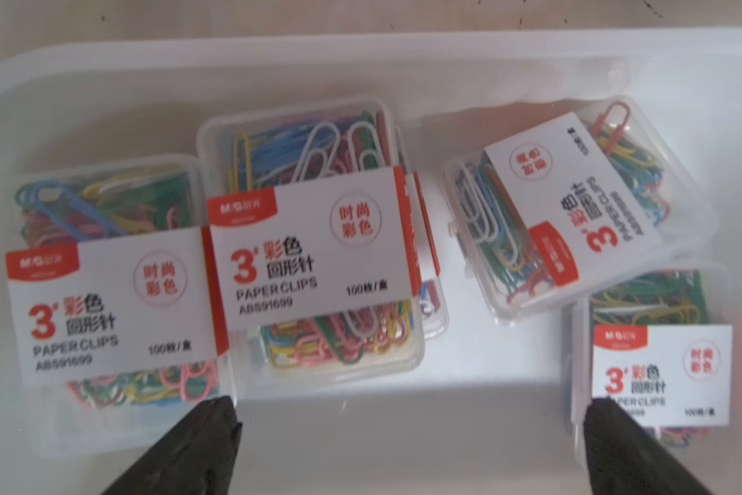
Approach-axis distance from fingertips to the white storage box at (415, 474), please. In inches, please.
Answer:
1.5in
